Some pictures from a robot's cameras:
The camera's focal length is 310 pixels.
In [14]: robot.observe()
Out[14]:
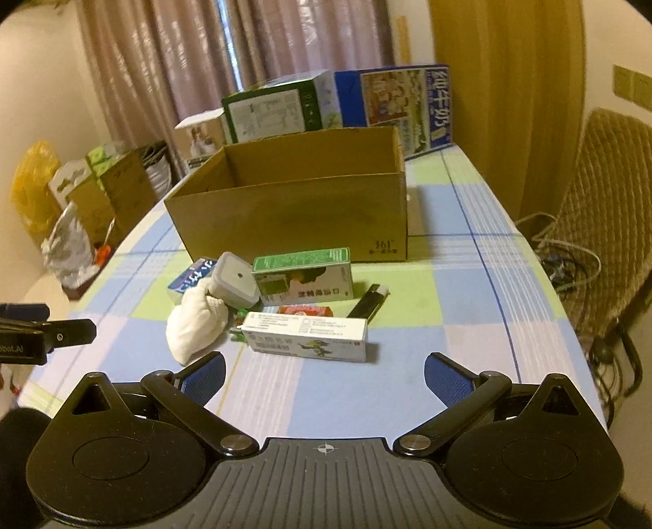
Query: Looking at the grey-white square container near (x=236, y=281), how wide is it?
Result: 7.1cm
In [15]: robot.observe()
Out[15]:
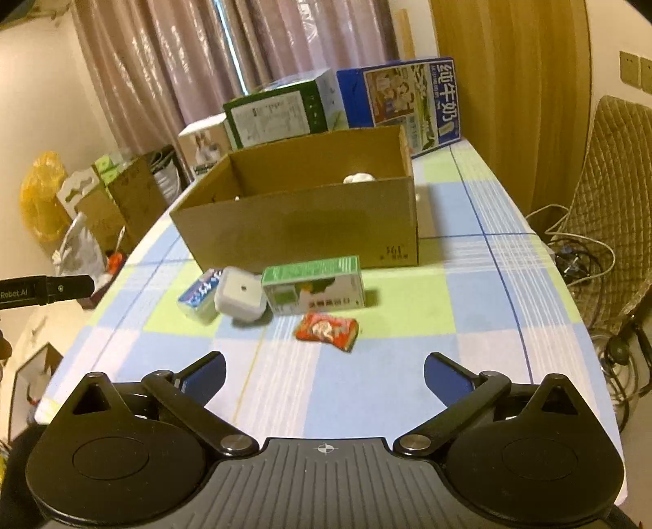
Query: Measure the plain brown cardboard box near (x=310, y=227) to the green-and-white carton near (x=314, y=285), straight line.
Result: 7.8cm
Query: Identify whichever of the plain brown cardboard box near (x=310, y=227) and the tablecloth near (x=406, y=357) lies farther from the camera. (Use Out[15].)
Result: the plain brown cardboard box
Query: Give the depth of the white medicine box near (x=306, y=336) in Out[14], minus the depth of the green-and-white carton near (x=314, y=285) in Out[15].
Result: -5.6cm
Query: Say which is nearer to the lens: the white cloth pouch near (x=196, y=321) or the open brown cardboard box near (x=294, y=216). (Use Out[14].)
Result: the white cloth pouch
